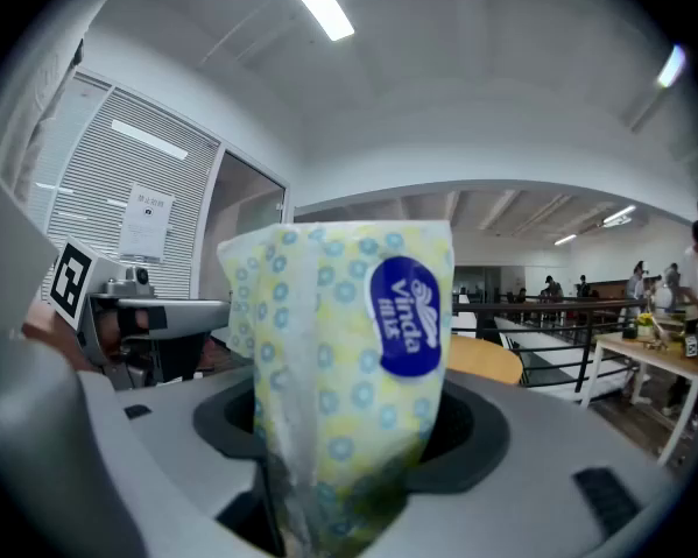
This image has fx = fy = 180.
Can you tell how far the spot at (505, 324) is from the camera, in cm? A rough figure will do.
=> About 410 cm.
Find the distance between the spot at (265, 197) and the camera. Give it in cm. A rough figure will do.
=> Its depth is about 168 cm.
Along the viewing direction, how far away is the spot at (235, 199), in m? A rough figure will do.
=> It's roughly 1.37 m from the lens.
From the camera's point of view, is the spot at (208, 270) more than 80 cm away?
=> yes
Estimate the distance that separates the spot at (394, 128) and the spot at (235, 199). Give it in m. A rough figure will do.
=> It's about 1.83 m.
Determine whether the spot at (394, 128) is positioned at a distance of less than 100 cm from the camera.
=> no
